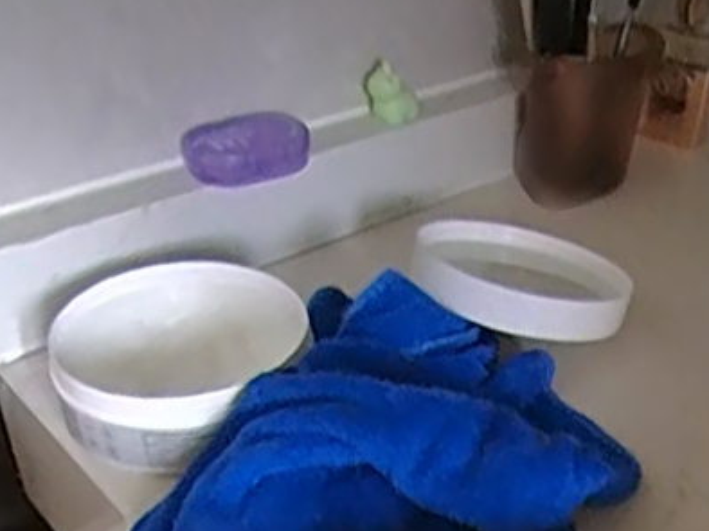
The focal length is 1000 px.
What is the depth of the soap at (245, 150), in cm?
48.7
